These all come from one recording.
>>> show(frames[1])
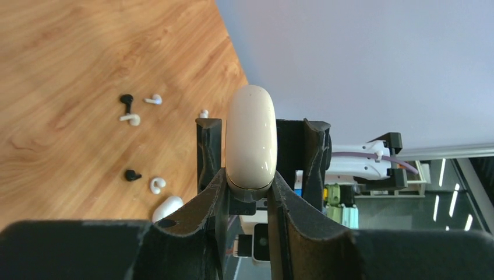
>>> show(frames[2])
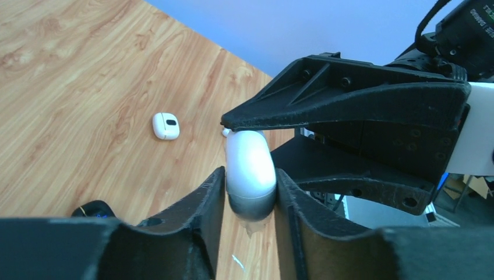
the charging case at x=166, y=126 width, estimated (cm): 4
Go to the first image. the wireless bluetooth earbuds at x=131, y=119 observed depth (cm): 39
